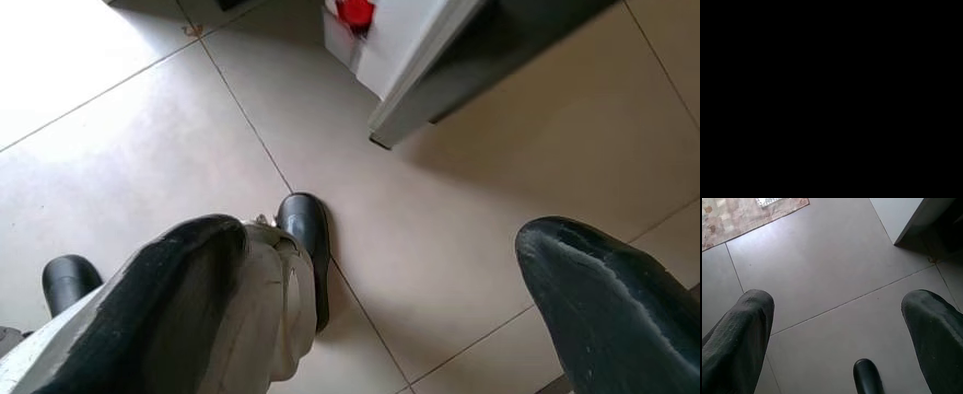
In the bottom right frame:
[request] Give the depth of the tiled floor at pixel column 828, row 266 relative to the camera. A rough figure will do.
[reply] 27 in from the camera.
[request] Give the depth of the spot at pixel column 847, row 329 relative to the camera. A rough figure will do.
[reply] It's about 26 in away.
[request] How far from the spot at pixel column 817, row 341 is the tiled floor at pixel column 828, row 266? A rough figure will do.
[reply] That's roughly 9 in.
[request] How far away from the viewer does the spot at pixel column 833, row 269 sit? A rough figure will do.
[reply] Approximately 27 in.
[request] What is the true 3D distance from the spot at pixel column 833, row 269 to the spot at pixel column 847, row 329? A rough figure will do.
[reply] Best guess: 8 in.
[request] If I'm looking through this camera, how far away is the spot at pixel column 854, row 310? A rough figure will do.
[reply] I'd estimate 26 in.
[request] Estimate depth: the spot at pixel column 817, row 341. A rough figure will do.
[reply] Looks like 26 in.
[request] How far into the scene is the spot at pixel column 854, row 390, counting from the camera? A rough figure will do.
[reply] The camera is 25 in from the spot at pixel column 854, row 390.
